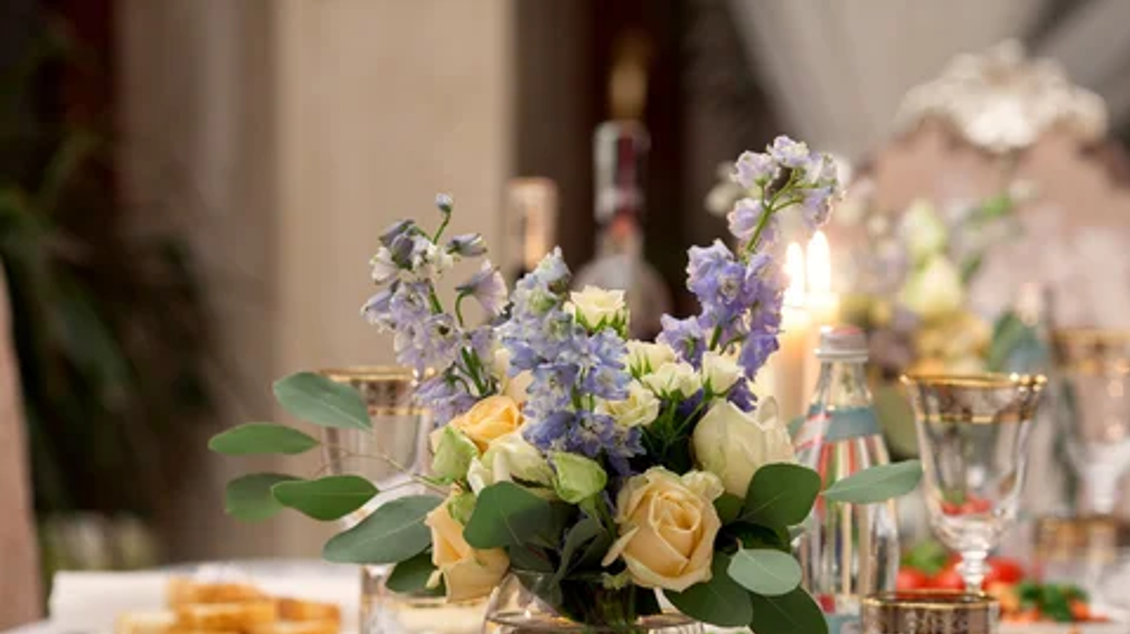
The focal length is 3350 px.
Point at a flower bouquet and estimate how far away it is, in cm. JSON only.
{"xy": [588, 441], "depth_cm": 181.7}
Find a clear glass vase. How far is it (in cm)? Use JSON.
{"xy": [623, 625], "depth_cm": 188.7}
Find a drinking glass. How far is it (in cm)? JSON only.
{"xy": [378, 467], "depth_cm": 213.1}
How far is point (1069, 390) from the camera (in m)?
2.642
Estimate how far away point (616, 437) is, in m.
1.829
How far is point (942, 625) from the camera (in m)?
2.025
